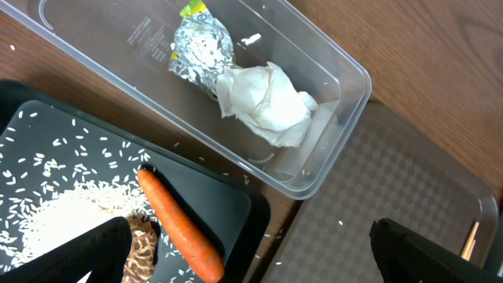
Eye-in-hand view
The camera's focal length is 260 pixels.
Question: How far off are the gripper fingertips from the black tray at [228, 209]? Roughly is fine.
Answer: 20 centimeters.

Question: How far off are the gripper fingertips from the carrot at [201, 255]? Roughly is fine.
Answer: 18 centimeters.

